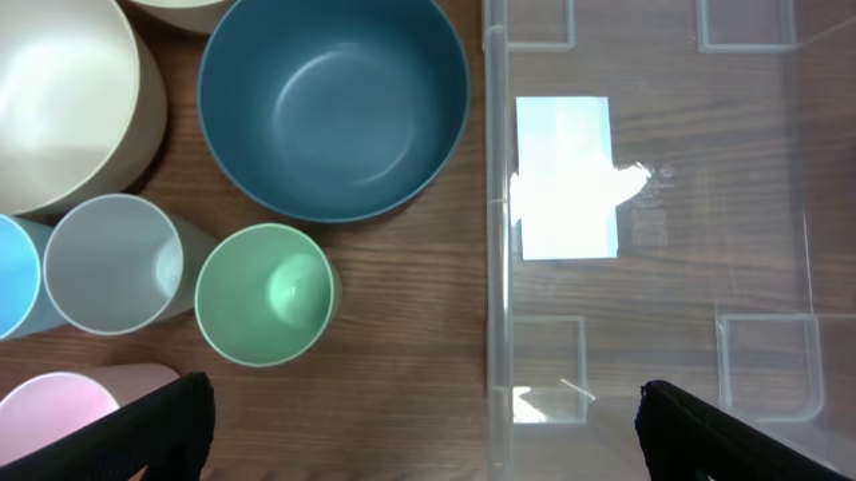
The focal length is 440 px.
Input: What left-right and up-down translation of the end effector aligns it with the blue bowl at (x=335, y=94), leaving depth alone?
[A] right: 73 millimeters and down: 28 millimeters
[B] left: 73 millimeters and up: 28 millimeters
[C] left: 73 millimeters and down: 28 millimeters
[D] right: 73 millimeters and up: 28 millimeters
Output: [B] left: 73 millimeters and up: 28 millimeters
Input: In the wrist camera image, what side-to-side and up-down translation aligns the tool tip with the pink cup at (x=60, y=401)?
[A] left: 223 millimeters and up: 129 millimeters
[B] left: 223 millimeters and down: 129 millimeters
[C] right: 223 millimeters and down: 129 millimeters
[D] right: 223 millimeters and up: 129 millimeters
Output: [B] left: 223 millimeters and down: 129 millimeters
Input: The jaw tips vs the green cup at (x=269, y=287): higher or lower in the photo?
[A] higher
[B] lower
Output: [B] lower
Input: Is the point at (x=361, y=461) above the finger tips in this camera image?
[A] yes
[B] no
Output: [B] no
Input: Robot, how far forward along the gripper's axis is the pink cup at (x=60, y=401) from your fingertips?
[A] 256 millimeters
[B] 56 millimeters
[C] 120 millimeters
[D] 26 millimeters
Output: [C] 120 millimeters
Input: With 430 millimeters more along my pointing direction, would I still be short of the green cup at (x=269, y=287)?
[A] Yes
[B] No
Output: [B] No
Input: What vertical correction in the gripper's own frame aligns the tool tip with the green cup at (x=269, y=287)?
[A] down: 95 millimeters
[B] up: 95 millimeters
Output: [A] down: 95 millimeters
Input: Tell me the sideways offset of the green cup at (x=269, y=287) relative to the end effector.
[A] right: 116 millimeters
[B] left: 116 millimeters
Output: [B] left: 116 millimeters
